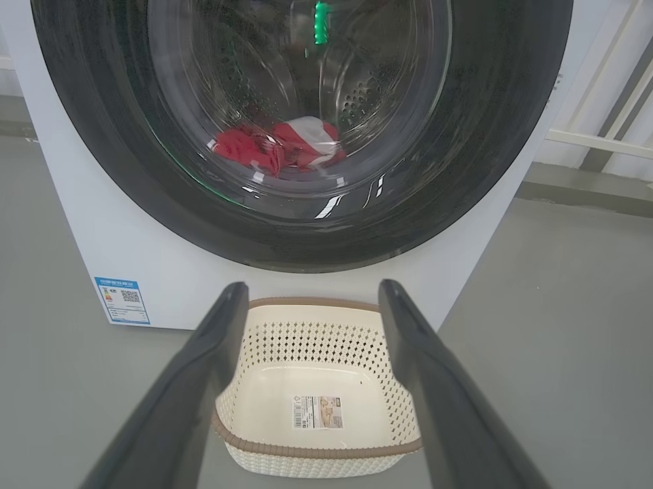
**Which is the far one, the spot at pixel (528, 262) or the spot at pixel (5, 350)?**
spot at pixel (528, 262)

**Could you tell me how far apart the spot at pixel (537, 246) and the spot at pixel (528, 262) really are in centimetres? No need to be exact. Just the number.**
13

**is the camera less than 70 cm away from the spot at pixel (491, 199)
Answer yes or no.**
yes

**How far does the spot at pixel (205, 346) sit from the spot at pixel (5, 350) in centimetres? No need to be exact. Just the number.**
70

**Tell me how far into the scene the spot at pixel (205, 346) sits, measured from the camera. (Unit: centimetres) No need to be exact. Just the number.**
8

